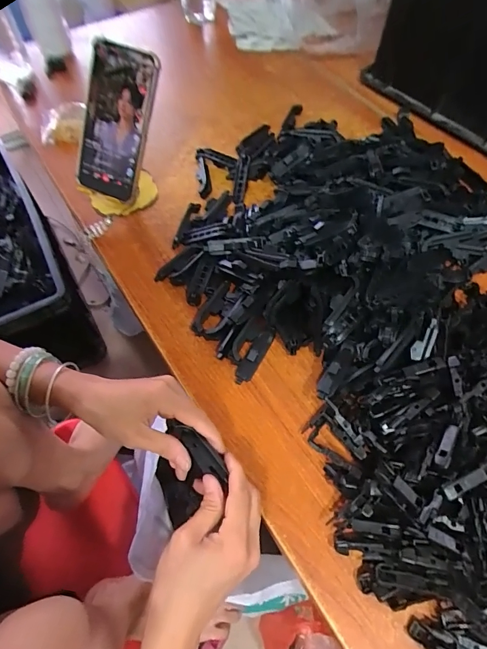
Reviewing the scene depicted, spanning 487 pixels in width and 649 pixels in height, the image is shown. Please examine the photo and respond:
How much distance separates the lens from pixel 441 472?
1.075 feet

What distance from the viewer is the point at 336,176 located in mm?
520

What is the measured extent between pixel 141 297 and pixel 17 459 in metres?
0.208

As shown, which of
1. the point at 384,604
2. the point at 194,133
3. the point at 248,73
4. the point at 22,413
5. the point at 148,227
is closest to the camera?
the point at 384,604

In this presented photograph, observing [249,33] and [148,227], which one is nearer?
[148,227]

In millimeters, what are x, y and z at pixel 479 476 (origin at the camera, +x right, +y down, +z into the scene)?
(192, 123, 317)

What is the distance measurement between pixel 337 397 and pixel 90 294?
102.8cm

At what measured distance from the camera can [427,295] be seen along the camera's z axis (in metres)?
0.393

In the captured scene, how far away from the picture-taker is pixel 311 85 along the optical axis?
70.1cm

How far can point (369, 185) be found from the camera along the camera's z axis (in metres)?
0.500

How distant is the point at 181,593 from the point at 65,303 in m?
0.687

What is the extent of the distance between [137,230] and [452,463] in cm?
44.7

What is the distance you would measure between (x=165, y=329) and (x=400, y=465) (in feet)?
0.903

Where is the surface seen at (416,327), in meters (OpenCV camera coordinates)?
(0.172, 0.003, 0.388)

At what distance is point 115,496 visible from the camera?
557mm

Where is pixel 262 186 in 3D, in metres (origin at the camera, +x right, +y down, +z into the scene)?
(0.027, -0.200, 0.565)

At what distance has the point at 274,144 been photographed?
56.4 centimetres

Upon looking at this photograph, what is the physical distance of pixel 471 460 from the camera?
32.6 cm

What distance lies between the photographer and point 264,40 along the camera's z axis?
0.755 m

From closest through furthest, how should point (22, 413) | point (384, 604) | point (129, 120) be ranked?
point (384, 604)
point (22, 413)
point (129, 120)

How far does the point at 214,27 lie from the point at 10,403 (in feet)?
2.651

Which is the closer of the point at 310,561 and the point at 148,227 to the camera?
the point at 310,561

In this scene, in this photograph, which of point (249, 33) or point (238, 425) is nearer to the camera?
point (238, 425)
